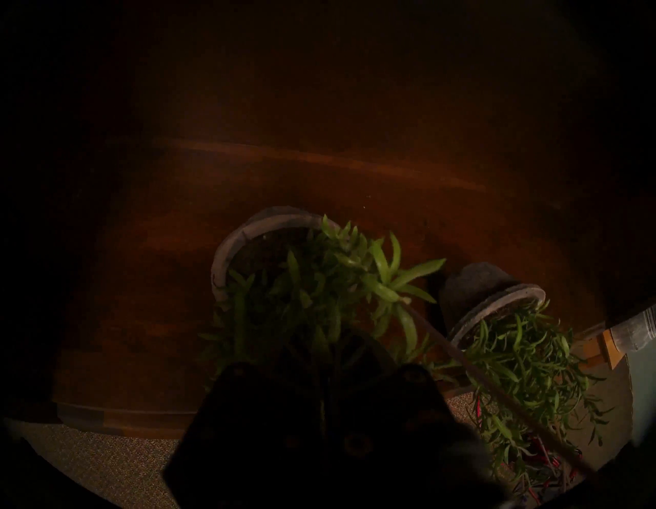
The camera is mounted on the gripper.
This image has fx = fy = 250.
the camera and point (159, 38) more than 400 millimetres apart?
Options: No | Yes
No
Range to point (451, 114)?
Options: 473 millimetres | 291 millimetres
291 millimetres
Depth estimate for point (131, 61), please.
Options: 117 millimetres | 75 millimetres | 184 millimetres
184 millimetres
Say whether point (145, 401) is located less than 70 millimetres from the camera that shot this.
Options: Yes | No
No
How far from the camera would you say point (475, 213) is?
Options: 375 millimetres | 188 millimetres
375 millimetres
